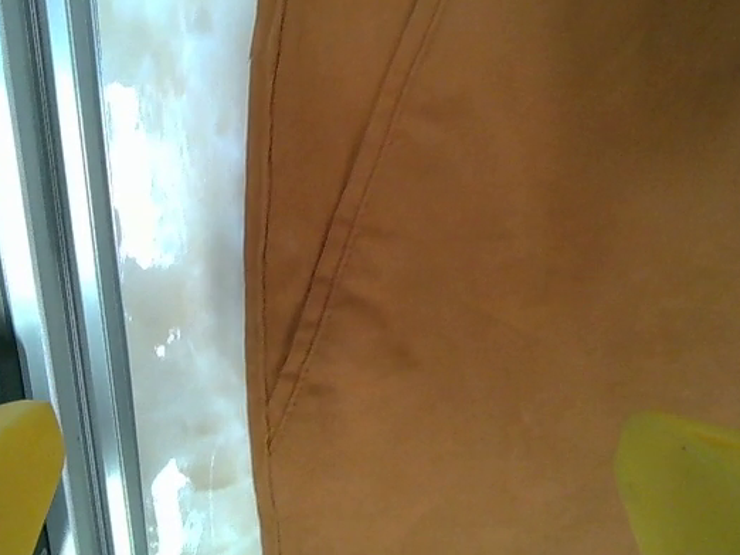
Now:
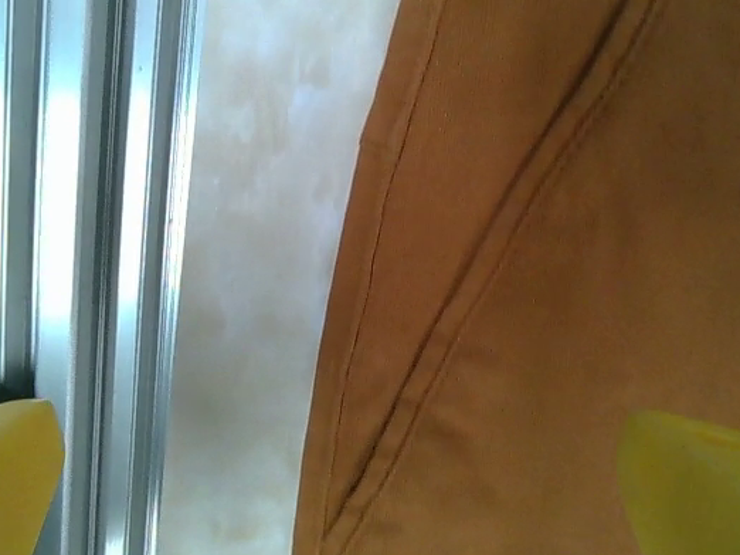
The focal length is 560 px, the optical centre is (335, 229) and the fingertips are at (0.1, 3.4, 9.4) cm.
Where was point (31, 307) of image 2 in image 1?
[0, 263]
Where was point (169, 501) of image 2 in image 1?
[141, 410]
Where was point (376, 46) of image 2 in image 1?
out of view
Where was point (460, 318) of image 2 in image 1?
[356, 200]
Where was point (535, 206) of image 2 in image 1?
[406, 93]
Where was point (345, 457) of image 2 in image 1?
[274, 332]
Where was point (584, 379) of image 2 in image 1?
[476, 241]
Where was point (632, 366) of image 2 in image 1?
[516, 226]
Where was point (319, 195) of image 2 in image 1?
[222, 129]
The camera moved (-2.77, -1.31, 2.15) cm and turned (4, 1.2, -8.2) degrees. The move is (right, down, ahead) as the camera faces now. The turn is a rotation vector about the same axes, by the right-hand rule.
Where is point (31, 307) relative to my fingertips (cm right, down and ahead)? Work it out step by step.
In image 1: (0, 263)
Lens distortion: small
Corrected for the turn = (0, 263) rotated by (-4, -1.2, 8.2) degrees = (-22, 253)
Shift in y = 253 - 307 = -54 px
Pixels from centre = 253 - 229 = 24 px
Depth = (focal length · move down - pixels from centre · move ahead) / shift = (560 · (-1.31) - 24 · 2.15) / (-54) = (-733.6 - 51.6) / (-54) = -785.2 / (-54) = 14.5 cm
Right of the camera = (x - centre x) · depth / focal length = (31 - 335) · 14.5 / 560 = -7.9 cm
Down from the camera = (y - centre y) · depth / focal length = (307 - 229) · 14.5 / 560 = 2.0 cm
From the fingertips = (right, down, depth) - fingertips = (-7.9, 2.0, 14.5) - (0.1, 3.4, 9.4) = (-8.0, -1.4, 5.1) cm
Between the fingers? no
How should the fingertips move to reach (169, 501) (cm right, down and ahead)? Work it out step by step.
In image 1: (141, 410)
Lens distortion: small
Corrected for the turn = (141, 410) rotated by (-4, -1.2, 8.2) degrees = (95, 424)
Shift in y = 424 - 501 = -77 px
Pixels from centre = 424 - 229 = 195 px
Depth = (focal length · move down - pixels from centre · move ahead) / shift = (560 · (-1.31) - 195 · 2.15) / (-77) = (-733.6 - 419.25) / (-77) = -1152.85 / (-77) = 15.0 cm
Right of the camera = (x - centre x) · depth / focal length = (169 - 335) · 15.0 / 560 = -4.4 cm
Down from the camera = (y - centre y) · depth / focal length = (501 - 229) · 15.0 / 560 = 7.3 cm
From the fingertips = (right, down, depth) - fingertips = (-4.4, 7.3, 15.0) - (0.1, 3.4, 9.4) = (-4.5, 3.9, 5.6) cm
Between the fingers? no
